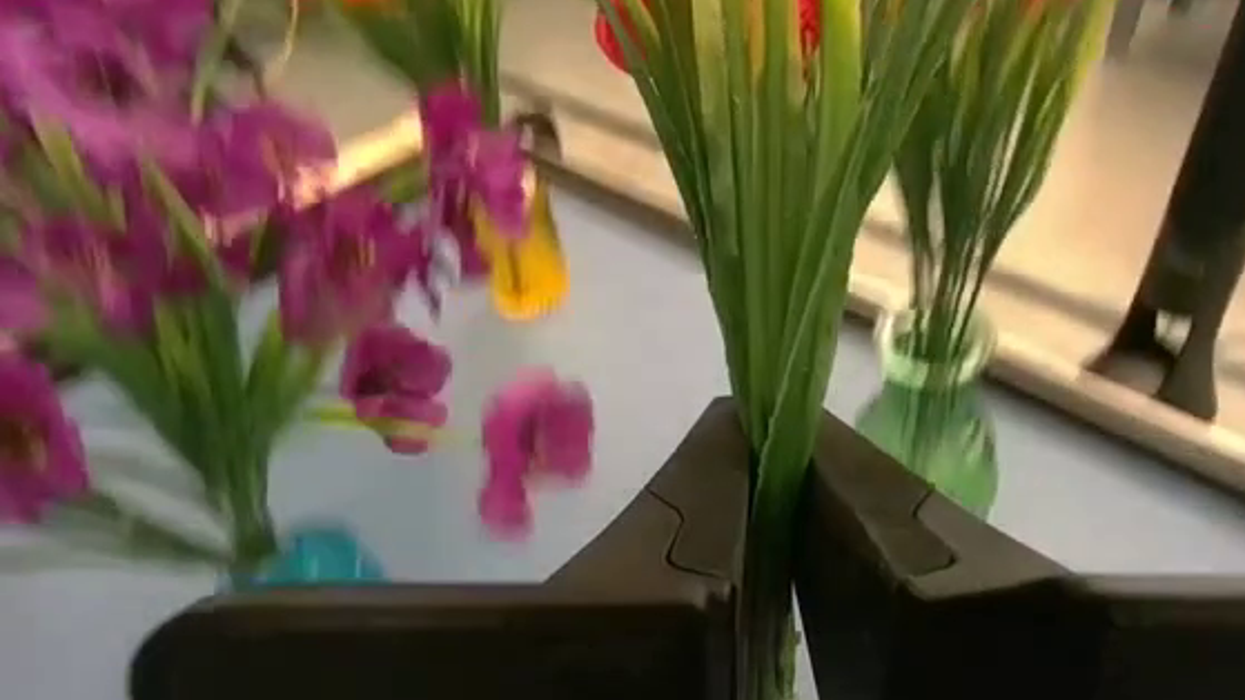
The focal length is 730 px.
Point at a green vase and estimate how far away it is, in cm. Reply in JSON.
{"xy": [923, 420], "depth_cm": 30.3}
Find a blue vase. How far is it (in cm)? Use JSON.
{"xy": [324, 556], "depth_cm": 30.7}
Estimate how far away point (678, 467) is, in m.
0.080
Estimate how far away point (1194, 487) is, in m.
0.387
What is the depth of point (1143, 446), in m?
0.404
